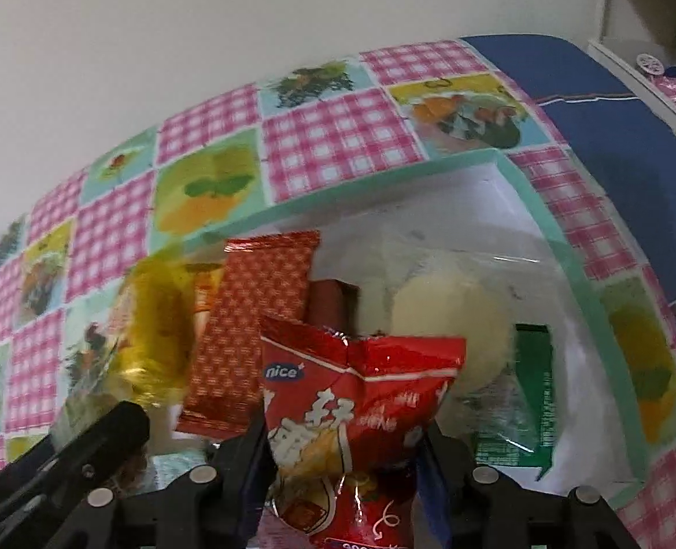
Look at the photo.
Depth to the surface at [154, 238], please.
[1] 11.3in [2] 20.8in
1
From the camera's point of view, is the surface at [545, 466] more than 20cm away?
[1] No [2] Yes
1
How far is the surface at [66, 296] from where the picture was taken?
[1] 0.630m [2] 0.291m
2
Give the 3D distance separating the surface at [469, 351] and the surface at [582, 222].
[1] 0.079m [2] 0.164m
2
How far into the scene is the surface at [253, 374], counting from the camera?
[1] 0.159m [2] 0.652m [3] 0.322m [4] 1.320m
1
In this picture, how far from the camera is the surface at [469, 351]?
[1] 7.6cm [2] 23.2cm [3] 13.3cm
3
